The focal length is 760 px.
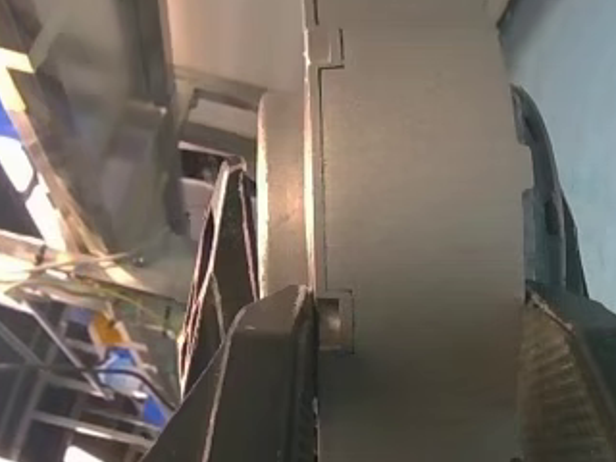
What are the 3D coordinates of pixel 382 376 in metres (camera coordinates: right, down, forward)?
(0.009, 0.018, 0.093)

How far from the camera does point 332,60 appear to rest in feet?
0.326

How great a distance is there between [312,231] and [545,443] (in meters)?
0.035

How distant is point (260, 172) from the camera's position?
0.360 feet

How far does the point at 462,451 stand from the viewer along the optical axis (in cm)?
10.1

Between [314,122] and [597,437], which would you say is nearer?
[597,437]

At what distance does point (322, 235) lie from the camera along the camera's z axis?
0.298 feet

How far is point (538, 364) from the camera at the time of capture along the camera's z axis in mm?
86

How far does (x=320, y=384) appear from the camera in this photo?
0.308ft

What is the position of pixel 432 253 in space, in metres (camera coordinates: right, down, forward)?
(0.015, 0.003, 0.091)

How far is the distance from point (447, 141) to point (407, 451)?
4.1 centimetres

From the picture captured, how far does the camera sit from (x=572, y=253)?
11.5cm

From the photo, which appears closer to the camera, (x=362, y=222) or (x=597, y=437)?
(x=597, y=437)

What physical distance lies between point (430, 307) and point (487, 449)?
0.079 feet

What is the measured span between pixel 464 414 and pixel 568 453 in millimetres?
21

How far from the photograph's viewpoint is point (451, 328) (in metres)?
0.091

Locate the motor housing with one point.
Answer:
(414, 239)
